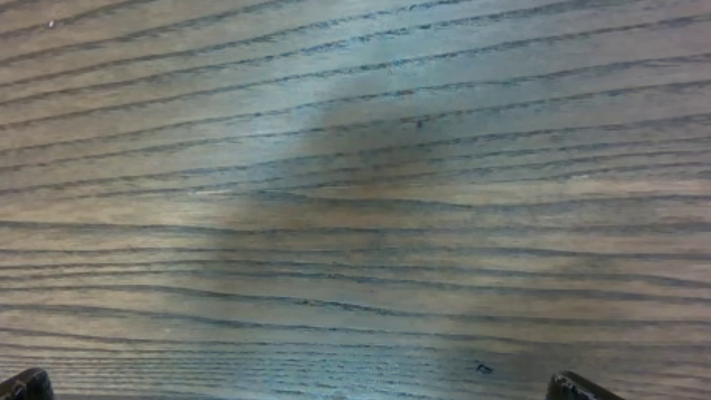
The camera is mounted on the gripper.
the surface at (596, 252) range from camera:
16 cm.
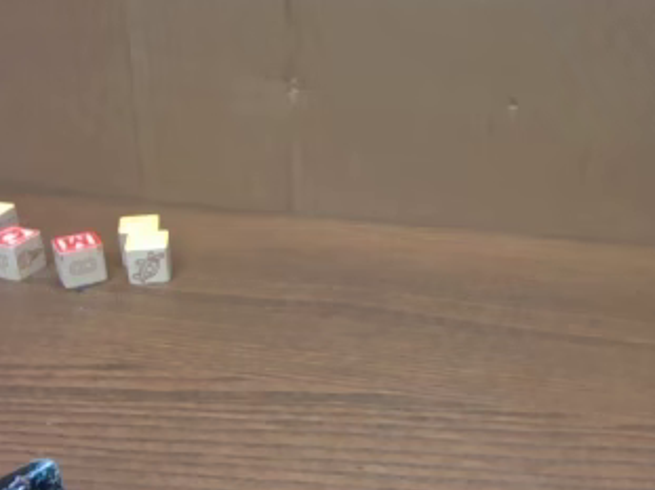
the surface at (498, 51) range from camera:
55 cm.
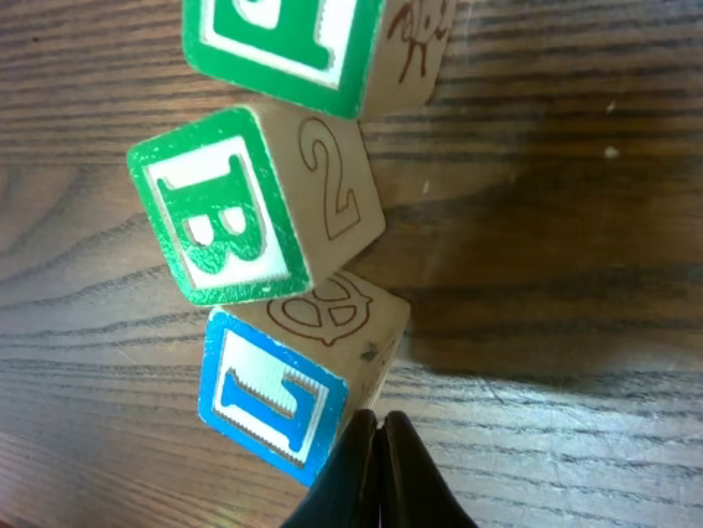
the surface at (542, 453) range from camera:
10 cm.
